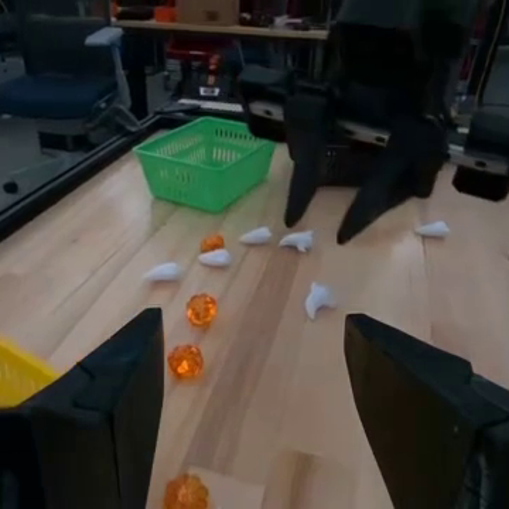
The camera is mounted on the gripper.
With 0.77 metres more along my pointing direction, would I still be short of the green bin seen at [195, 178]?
no
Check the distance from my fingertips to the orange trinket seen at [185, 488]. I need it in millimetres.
151 millimetres
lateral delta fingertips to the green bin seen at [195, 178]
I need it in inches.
left: 2.1 inches
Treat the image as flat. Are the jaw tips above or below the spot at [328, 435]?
above
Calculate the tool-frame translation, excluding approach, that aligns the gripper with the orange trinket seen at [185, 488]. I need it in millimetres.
left: 36 millimetres, then down: 126 millimetres
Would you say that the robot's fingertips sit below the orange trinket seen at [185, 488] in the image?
no
